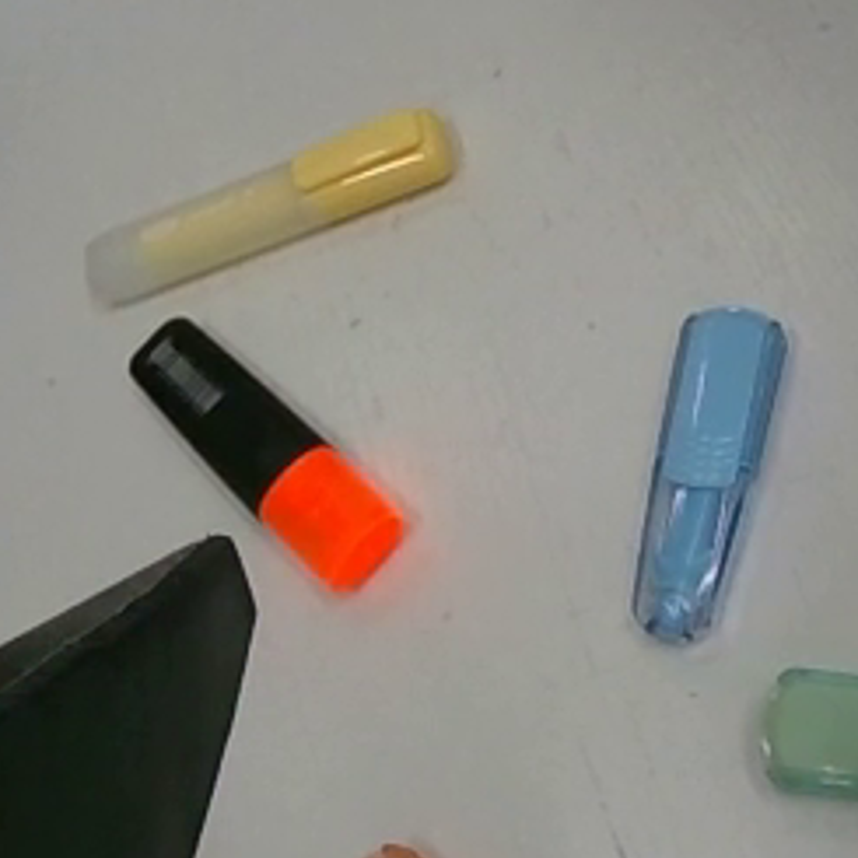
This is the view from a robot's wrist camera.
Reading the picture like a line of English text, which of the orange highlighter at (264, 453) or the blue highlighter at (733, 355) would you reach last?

the blue highlighter

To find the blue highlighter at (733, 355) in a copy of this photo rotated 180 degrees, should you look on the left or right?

left

